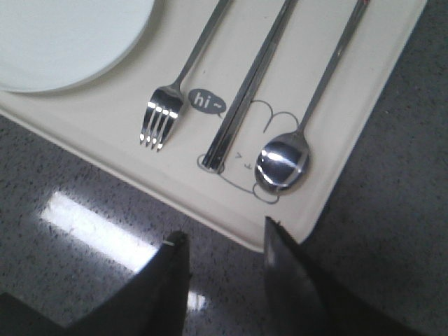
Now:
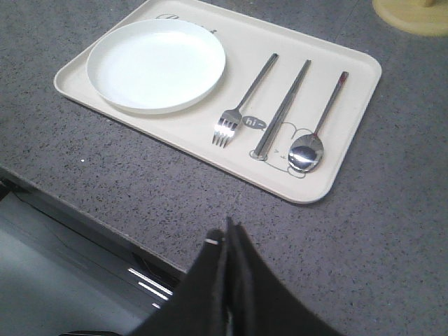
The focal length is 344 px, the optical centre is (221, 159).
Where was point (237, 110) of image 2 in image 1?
[177, 86]
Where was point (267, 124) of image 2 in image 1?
[227, 105]
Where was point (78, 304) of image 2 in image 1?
hidden
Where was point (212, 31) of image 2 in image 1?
out of view
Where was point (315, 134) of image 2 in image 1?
[299, 130]
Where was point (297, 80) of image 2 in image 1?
[283, 13]
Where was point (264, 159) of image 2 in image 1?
[220, 172]
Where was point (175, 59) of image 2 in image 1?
out of view
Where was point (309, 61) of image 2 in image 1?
out of view
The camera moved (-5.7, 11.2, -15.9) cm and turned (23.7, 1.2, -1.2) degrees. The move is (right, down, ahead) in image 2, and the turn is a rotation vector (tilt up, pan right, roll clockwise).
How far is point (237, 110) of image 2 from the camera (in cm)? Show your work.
In image 1: (177, 86)
Lens distortion: small
Corrected for the turn = (177, 86) rotated by (-23.7, -1.2, 1.2) degrees = (170, 229)
Parallax in y = 229 - 110 = 119 px
Pixels from centre = 229 - 159 = 70 px
Depth = (focal length * move down - pixels from centre * move ahead) / parallax = (344 * 11.2 - 70 * (-15.9)) / 119 = (3852.8 - (-1113)) / 119 = 4965.8 / 119 = 41.7 cm
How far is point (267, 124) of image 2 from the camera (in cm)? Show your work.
In image 1: (227, 105)
Lens distortion: small
Corrected for the turn = (227, 105) rotated by (-23.7, -1.2, 1.2) degrees = (219, 250)
Parallax in y = 250 - 124 = 126 px
Pixels from centre = 250 - 159 = 91 px
Depth = (focal length * move down - pixels from centre * move ahead) / parallax = (344 * 11.2 - 91 * (-15.9)) / 126 = (3852.8 - (-1446.9)) / 126 = 5299.7 / 126 = 42.1 cm
